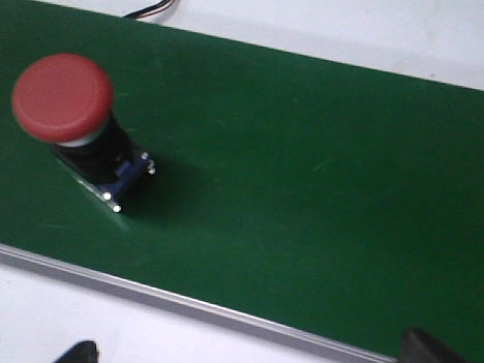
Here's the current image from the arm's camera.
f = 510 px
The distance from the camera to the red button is 19 centimeters.
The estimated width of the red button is 4 centimeters.
